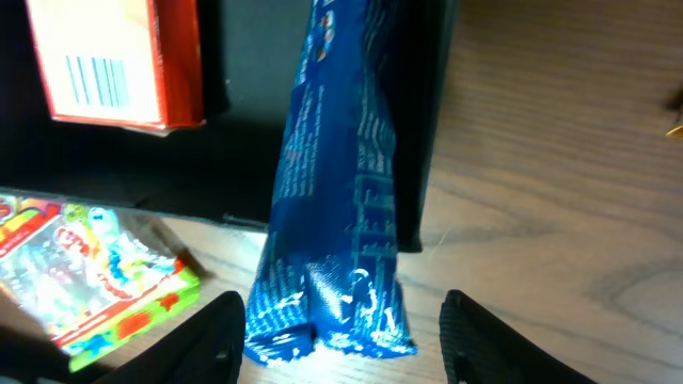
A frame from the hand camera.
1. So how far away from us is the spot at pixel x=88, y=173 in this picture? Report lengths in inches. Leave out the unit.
6.9
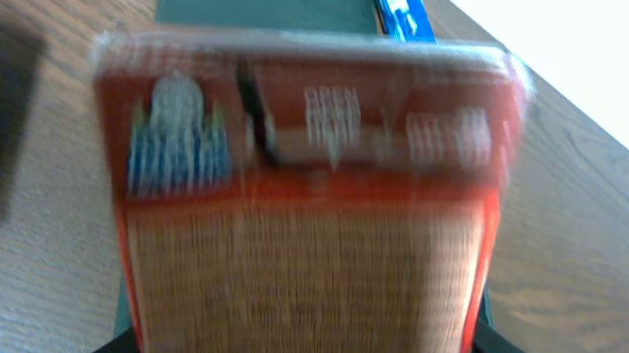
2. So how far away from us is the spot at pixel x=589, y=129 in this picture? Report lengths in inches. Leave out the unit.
20.3
